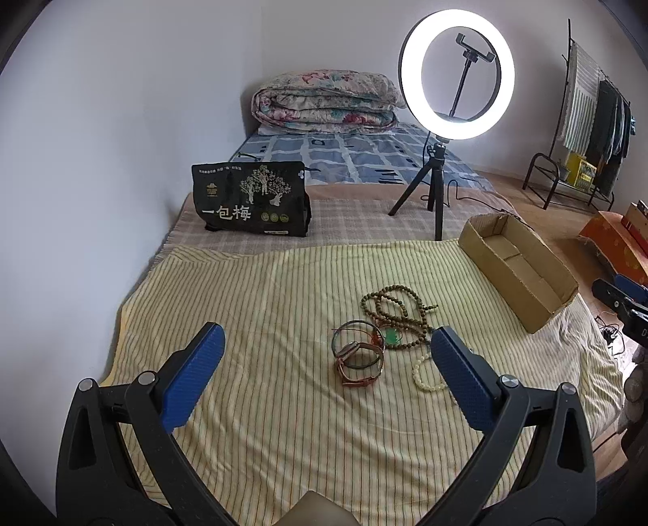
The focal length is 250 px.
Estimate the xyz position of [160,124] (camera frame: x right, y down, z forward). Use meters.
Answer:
(-0.363, -0.288, 0.405)

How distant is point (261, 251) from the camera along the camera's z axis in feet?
1.484

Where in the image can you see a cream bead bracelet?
(423,374)

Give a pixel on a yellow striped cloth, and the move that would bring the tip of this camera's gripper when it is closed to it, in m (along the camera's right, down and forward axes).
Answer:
(263, 308), offset (-0.090, 0.042, 0.225)

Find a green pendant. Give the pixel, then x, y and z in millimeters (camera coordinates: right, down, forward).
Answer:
(391, 336), at (92, 112, 326)

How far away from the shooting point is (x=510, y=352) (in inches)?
11.32

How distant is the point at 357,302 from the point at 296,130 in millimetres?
1002

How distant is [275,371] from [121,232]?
0.350 metres

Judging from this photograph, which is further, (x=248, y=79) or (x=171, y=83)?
(x=248, y=79)

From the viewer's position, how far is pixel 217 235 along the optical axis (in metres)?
0.487

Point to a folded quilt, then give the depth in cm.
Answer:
(324, 103), 101.9 cm

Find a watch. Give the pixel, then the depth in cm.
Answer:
(359, 360), 30.0 cm

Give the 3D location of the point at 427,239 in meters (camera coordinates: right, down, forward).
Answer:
(0.216, -0.034, 0.494)

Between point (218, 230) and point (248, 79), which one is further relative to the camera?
point (248, 79)

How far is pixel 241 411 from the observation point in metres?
0.241

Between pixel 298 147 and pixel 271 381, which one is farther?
pixel 298 147

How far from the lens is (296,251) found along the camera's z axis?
446 mm

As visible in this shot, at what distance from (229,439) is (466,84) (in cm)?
211.7

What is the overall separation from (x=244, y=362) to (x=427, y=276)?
32.6 cm

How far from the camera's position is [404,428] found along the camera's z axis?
230mm

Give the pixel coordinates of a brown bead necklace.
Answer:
(395, 310)

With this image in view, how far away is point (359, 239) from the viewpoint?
48.4 cm

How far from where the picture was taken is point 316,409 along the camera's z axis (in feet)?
0.828
